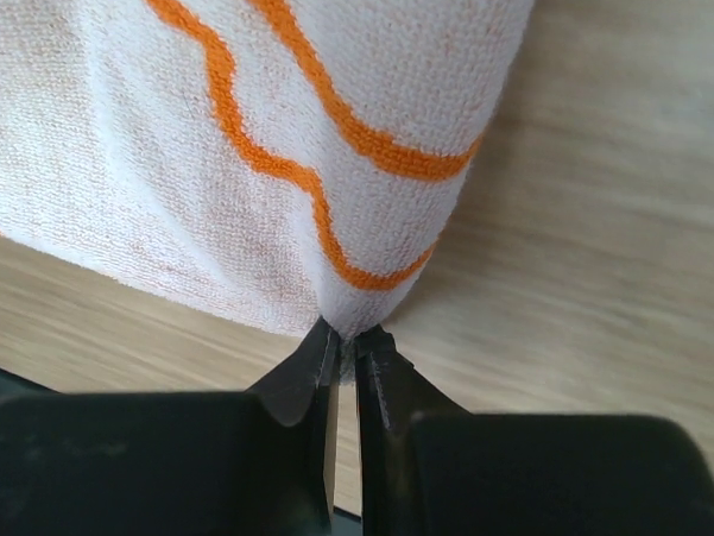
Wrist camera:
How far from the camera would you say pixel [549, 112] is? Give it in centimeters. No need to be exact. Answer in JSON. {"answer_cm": 10}
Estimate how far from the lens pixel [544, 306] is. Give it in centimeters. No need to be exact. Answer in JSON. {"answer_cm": 12}
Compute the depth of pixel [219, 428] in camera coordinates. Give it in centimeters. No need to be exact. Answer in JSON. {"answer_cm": 4}
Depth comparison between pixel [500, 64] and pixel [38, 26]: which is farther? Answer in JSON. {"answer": "pixel [38, 26]"}
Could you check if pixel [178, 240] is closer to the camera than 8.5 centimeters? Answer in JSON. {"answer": false}
